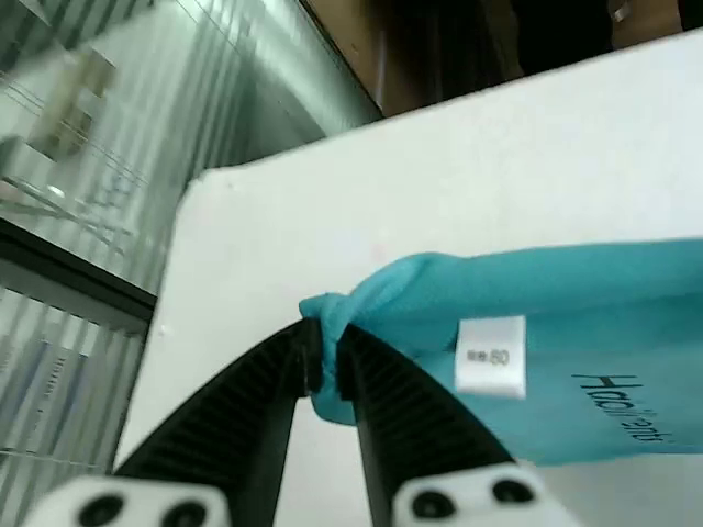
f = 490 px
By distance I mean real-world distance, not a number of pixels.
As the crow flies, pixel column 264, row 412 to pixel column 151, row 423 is 483 mm.
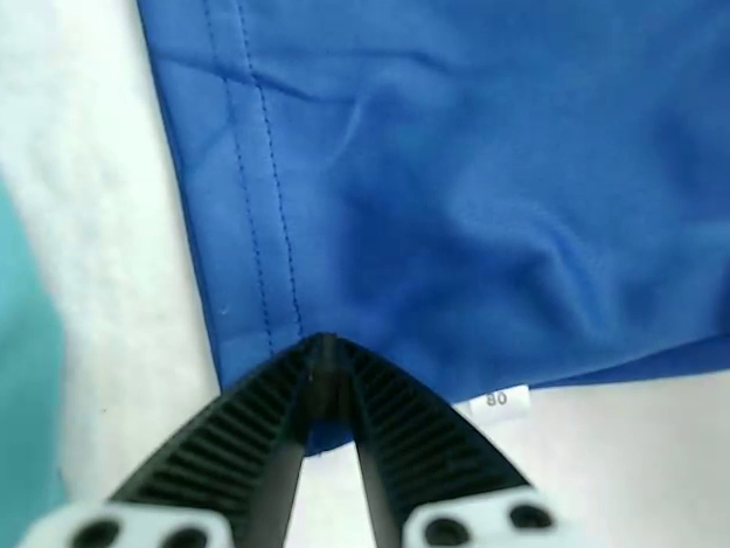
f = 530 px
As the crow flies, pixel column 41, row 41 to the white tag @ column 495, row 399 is 139 mm.
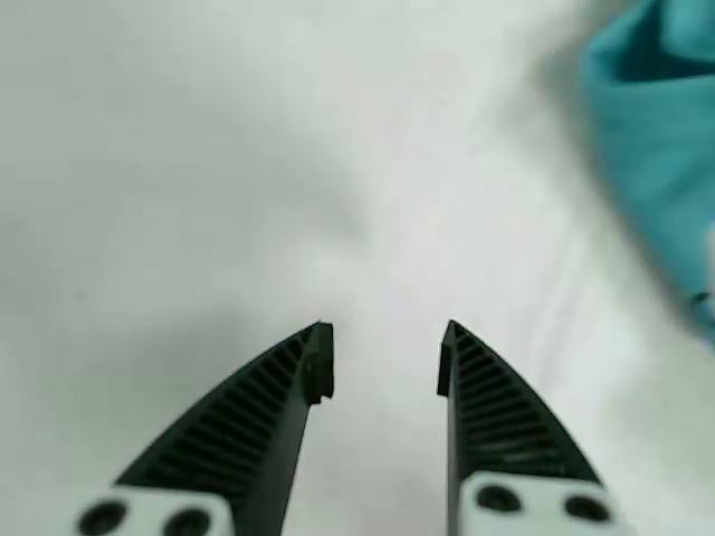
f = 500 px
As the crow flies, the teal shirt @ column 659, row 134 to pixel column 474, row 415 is 97 mm.
